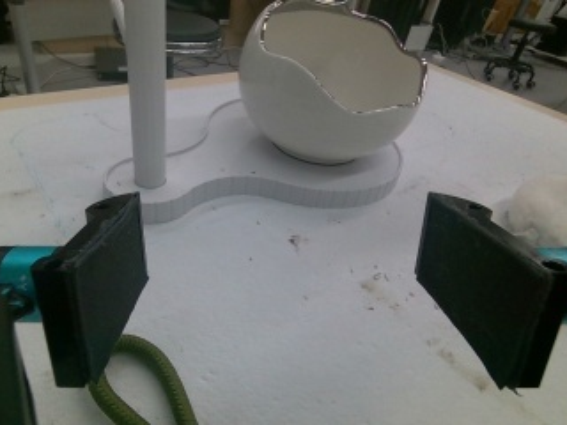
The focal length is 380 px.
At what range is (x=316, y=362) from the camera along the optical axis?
17.6 cm

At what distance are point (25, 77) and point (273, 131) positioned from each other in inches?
66.17

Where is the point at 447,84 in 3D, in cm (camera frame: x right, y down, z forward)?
(26.0, -20.6, 63.7)

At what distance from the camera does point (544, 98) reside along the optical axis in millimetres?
3146

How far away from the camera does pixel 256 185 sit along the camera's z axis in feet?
0.881

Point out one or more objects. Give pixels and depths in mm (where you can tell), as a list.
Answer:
- cracked-egg bowl (337, 84): 340 mm
- white post (147, 91): 200 mm
- green cord (167, 374)

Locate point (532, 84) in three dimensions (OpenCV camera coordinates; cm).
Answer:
(208.4, -108.3, 341.8)

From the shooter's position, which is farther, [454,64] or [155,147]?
[454,64]

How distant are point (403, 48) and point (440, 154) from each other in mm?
136

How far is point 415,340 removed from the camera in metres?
0.198

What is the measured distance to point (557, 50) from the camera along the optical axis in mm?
3897

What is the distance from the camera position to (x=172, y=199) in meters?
0.229

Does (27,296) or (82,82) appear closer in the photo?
(27,296)

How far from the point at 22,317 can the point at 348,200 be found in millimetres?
234

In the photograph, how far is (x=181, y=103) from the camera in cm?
35.8

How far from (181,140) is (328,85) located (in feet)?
0.467

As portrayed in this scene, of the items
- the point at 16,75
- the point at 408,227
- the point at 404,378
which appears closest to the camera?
the point at 404,378

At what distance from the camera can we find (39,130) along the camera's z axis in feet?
0.935
